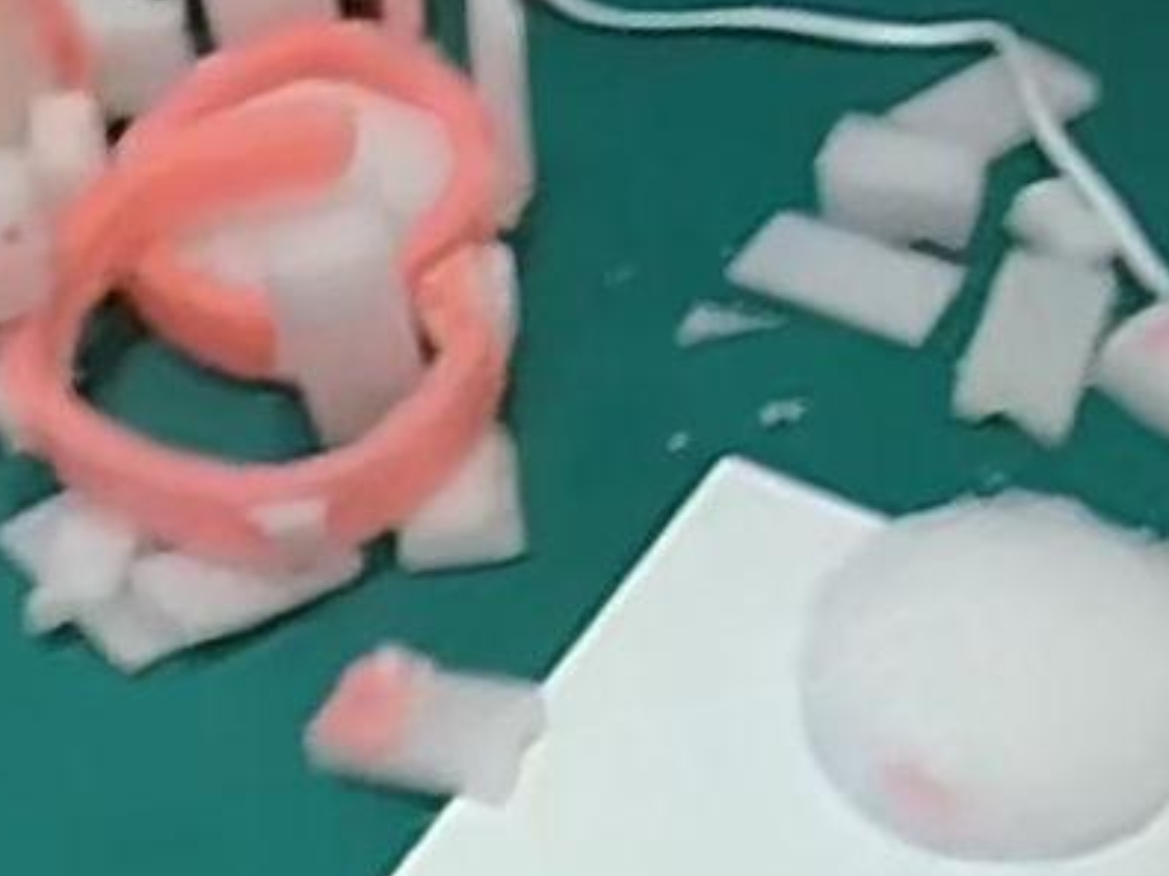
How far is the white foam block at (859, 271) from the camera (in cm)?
57.6
